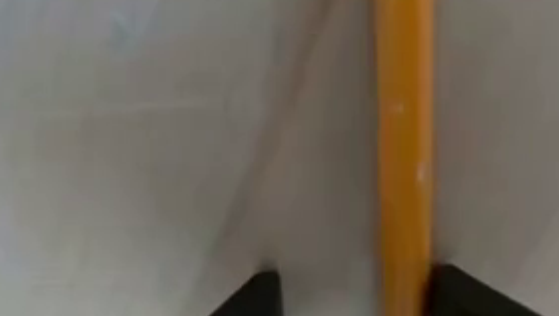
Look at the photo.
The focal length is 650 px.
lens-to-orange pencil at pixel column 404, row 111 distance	7.7 cm.
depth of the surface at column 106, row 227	8.2 cm.
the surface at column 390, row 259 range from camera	8.4 cm.
